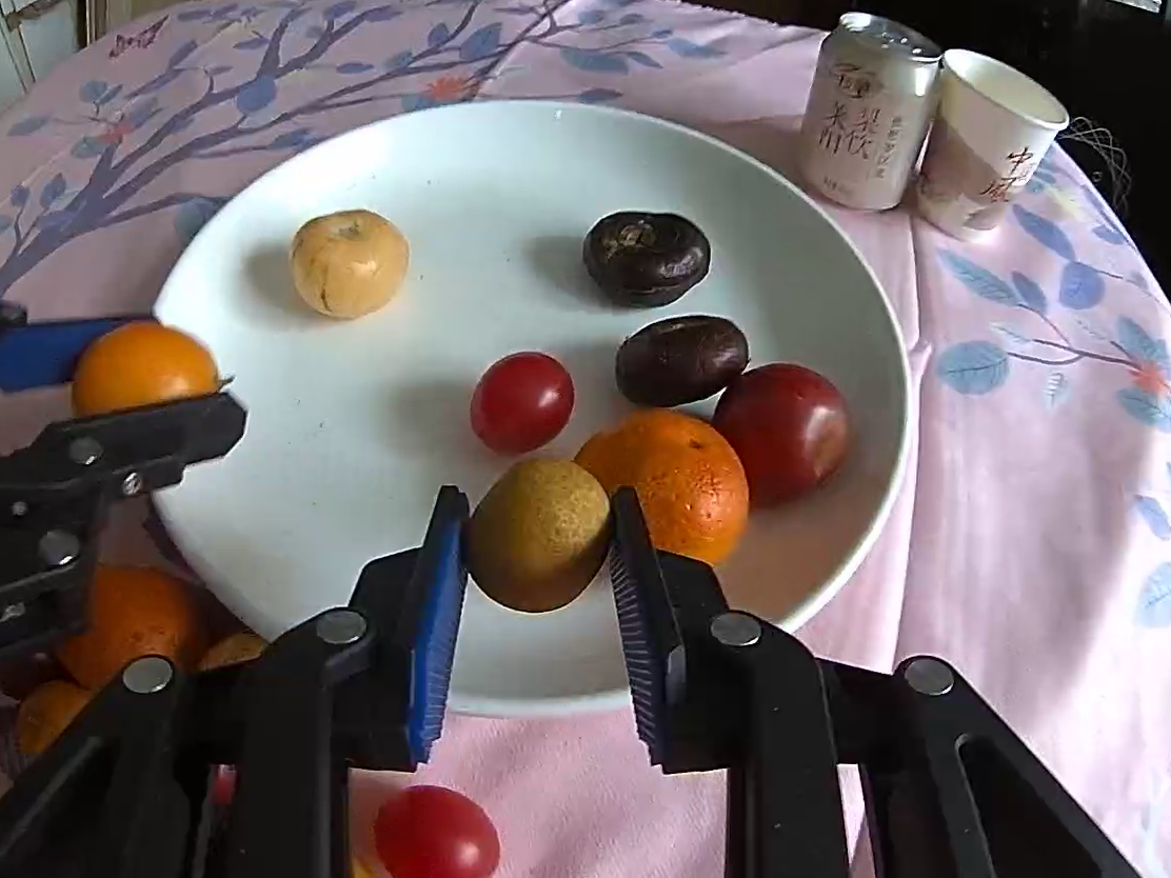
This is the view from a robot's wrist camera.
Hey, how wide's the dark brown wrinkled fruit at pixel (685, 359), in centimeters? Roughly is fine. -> About 3 centimeters
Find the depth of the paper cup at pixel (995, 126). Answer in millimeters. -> About 235 millimeters
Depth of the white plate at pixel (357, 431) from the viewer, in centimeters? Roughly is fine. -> About 20 centimeters
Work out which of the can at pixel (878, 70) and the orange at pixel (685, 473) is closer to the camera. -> The orange
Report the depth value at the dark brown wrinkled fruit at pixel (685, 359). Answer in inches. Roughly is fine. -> About 7 inches
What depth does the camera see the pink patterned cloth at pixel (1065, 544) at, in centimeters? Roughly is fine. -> About 17 centimeters
